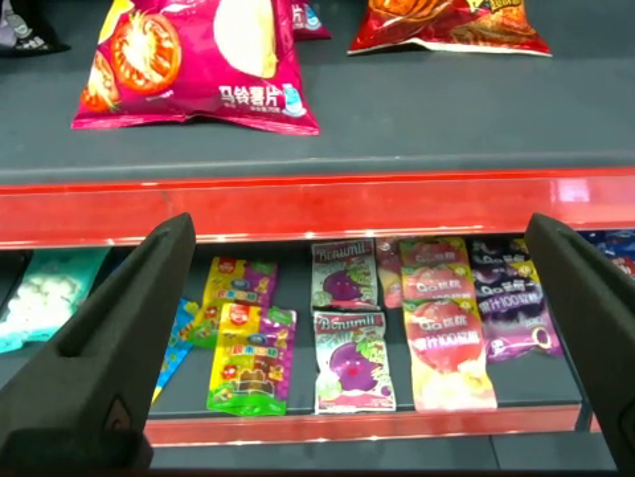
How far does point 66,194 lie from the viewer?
277 mm

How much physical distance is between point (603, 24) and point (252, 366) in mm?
580

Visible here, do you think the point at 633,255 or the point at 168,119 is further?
the point at 633,255

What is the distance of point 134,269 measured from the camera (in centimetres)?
10.0

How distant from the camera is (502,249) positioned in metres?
0.719

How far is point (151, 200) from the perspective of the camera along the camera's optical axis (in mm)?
274

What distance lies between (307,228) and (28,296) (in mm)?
549

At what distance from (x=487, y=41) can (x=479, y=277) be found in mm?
415

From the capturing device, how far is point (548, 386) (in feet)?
1.943

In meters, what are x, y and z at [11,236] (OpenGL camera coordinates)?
(-0.202, 0.001, -0.291)

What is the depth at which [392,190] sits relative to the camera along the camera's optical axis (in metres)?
0.261

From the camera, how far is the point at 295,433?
23.74 inches

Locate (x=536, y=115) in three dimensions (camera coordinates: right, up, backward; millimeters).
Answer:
(156, 87, -302)

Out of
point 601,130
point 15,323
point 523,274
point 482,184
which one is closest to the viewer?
point 482,184

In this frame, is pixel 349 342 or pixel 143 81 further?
pixel 349 342

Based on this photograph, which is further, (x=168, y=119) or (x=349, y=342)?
(x=349, y=342)

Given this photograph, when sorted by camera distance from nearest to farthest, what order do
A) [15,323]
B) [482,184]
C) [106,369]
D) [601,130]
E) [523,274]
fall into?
1. [106,369]
2. [482,184]
3. [601,130]
4. [15,323]
5. [523,274]

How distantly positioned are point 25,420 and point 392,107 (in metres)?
0.290

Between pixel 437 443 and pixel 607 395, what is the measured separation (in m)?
0.593

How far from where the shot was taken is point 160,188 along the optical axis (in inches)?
10.60

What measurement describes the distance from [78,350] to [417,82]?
0.318 meters

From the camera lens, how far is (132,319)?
87 mm

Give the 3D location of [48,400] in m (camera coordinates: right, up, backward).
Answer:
(-0.043, -0.026, -0.069)
